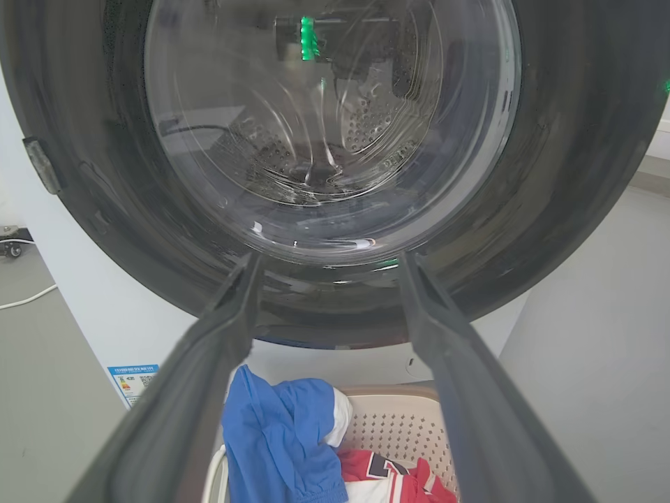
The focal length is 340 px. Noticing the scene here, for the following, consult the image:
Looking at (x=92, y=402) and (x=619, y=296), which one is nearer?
(x=92, y=402)

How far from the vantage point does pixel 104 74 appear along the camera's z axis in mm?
268

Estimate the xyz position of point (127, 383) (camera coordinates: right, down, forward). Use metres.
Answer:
(-0.300, 0.192, 0.493)

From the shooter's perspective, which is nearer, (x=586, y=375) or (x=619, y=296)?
(x=586, y=375)

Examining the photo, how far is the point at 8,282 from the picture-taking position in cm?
83.4

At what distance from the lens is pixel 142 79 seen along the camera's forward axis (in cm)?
29.0

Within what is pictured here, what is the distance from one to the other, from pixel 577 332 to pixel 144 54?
2.916ft

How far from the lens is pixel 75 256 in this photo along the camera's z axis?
0.363 metres

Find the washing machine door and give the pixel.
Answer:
[590, 175]

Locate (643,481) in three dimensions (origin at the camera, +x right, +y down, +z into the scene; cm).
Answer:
(46.6, 34.8, 49.2)

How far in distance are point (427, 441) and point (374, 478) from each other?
0.091 metres

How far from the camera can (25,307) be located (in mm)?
764

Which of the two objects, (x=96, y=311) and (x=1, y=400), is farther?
(x=1, y=400)

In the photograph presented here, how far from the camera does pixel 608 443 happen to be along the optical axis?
54.0 centimetres

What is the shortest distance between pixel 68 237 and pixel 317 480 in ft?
1.237

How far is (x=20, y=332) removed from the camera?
0.706m

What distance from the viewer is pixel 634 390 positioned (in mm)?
617

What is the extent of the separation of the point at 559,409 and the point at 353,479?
1.332ft
